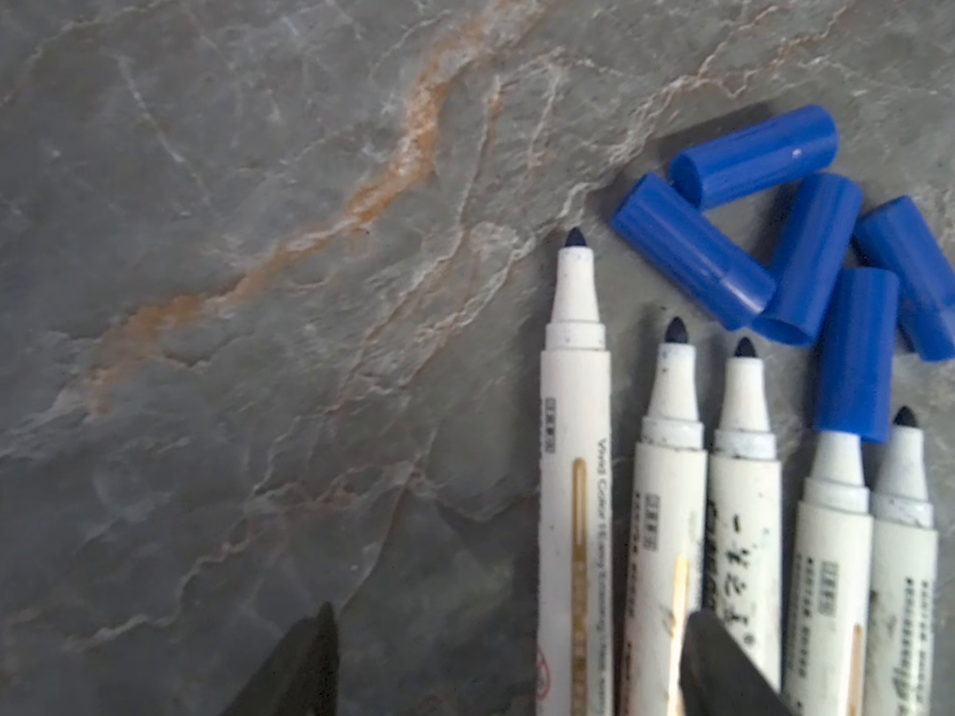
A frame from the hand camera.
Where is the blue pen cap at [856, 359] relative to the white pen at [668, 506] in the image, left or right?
Right
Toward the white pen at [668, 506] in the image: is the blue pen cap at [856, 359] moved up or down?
Down
